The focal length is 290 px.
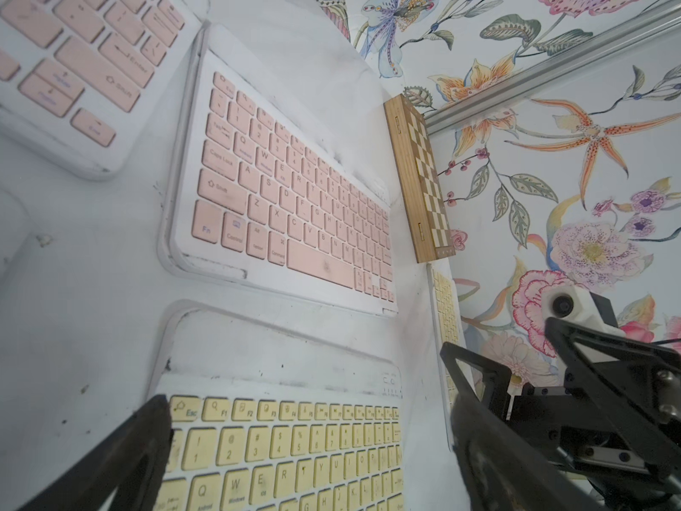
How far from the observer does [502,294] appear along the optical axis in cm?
62.4

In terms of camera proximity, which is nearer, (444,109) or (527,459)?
(527,459)

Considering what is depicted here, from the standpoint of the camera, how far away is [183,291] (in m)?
0.131

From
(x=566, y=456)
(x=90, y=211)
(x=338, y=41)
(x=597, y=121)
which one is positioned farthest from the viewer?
(x=597, y=121)

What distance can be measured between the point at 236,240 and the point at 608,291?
0.652m

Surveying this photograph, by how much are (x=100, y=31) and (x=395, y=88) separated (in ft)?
1.812

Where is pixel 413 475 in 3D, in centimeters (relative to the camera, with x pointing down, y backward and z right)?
(20.3, -29.5, 7.0)

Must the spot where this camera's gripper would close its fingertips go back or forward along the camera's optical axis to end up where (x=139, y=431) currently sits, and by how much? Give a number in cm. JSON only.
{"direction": "back", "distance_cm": 2.2}

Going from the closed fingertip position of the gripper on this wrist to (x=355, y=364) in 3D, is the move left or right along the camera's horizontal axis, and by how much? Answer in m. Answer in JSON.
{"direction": "right", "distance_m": 0.021}

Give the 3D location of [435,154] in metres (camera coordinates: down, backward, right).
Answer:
(-0.226, -0.703, 0.222)

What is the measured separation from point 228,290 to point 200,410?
2.18 inches

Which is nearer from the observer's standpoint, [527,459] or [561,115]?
[527,459]

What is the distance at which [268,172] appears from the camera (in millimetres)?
182

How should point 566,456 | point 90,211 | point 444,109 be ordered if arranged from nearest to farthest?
point 90,211
point 566,456
point 444,109

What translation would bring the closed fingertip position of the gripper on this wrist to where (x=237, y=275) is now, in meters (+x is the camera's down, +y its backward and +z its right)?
(-0.039, -0.049, -0.045)

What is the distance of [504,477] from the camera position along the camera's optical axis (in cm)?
7.6

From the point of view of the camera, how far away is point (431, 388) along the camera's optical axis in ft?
1.257

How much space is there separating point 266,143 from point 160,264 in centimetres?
10.2

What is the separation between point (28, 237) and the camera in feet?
0.288

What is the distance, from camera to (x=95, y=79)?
110 mm

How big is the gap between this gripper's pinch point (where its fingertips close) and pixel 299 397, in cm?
9.6

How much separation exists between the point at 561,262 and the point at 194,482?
662 millimetres

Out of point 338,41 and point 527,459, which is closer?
point 527,459

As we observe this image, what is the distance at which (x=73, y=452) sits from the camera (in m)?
0.089

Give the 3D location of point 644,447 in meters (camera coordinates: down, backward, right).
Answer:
(0.092, -0.165, 0.155)

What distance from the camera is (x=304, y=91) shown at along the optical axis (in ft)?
0.853

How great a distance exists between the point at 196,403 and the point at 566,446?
25.1 centimetres
